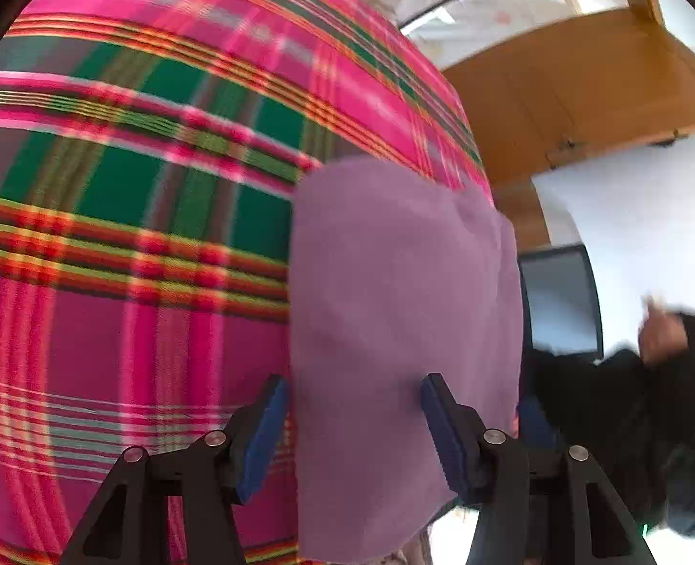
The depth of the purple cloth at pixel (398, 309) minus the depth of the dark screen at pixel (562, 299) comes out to -27 inches.
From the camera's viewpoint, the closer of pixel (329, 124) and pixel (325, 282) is pixel (325, 282).
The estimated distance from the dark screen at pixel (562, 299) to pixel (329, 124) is 39 inches.
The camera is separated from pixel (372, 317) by 5 inches.
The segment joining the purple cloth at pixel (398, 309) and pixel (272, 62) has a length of 8 inches.
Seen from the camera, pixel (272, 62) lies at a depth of 7 inches.
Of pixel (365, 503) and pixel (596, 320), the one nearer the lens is pixel (365, 503).
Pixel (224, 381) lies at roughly 4 inches from the camera.
